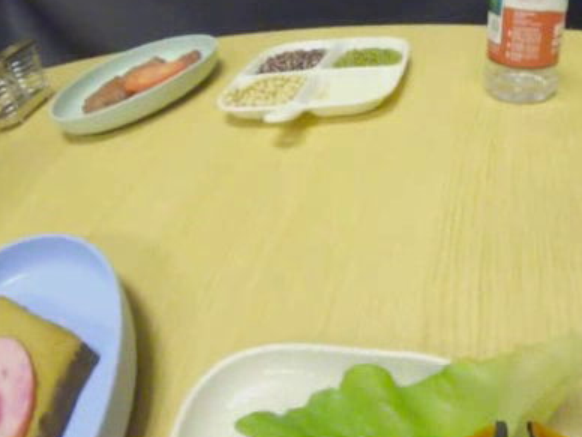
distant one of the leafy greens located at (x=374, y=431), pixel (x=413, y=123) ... pixel (x=413, y=123)
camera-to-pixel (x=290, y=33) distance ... 0.630 m
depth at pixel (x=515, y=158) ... 0.296 m
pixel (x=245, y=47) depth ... 0.636 m
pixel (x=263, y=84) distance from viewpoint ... 0.457 m
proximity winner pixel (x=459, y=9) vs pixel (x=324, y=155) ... pixel (x=324, y=155)
